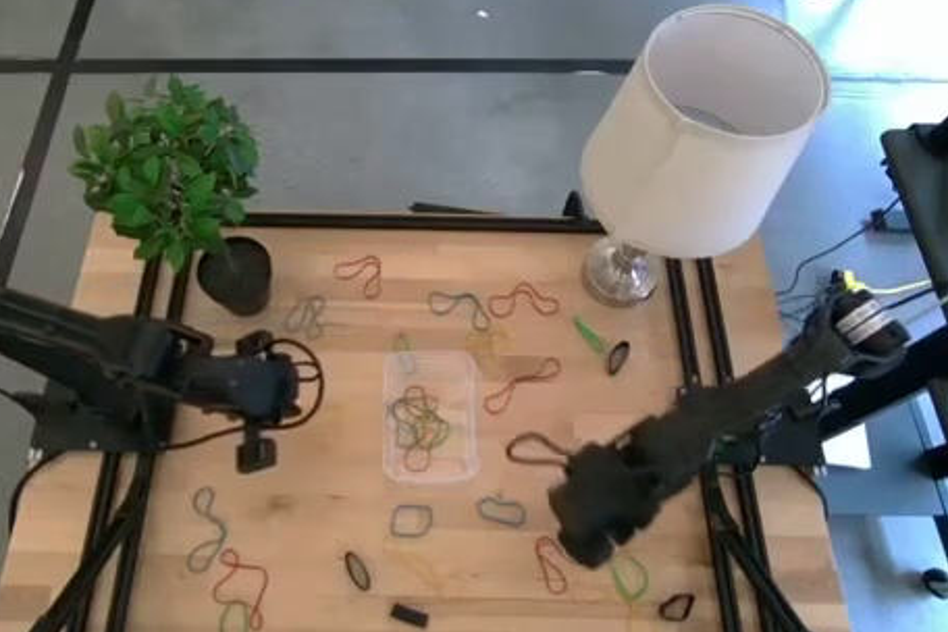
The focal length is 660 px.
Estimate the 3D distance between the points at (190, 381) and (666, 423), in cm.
50.1
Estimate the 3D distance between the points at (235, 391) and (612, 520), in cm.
47.8
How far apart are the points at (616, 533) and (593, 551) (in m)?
0.044
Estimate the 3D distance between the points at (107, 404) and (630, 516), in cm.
68.8
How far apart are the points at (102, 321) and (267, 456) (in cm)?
24.0
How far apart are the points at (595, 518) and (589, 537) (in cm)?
9.8
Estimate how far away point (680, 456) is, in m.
0.665
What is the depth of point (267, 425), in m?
0.833
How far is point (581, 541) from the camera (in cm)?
79.7
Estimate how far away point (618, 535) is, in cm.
80.9
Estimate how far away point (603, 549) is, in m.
0.788
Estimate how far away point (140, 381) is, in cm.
69.3
